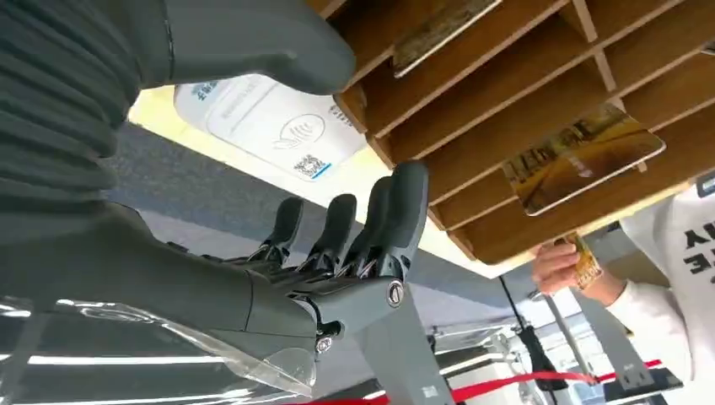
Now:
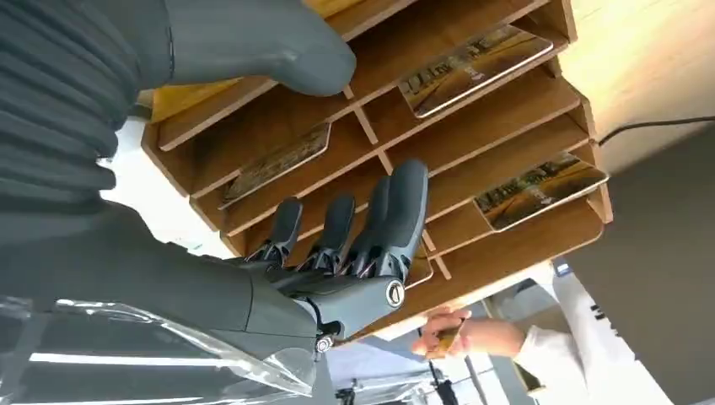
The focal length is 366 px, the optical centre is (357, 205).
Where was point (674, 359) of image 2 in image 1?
out of view
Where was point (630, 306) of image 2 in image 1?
out of view
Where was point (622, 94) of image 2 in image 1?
out of view
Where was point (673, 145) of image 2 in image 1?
out of view
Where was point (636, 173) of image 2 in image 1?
out of view
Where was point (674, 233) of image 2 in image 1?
out of view
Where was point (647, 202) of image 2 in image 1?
out of view
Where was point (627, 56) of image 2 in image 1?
out of view
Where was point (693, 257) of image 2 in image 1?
out of view
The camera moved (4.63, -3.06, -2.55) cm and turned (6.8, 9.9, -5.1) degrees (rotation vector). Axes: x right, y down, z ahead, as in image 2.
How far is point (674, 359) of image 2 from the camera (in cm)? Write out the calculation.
Same point in image 1: out of view, so can't triangulate
Estimated depth ≈ 26.2 cm
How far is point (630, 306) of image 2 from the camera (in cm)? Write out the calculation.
Same point in image 1: out of view, so can't triangulate
Estimated depth ≈ 30.8 cm
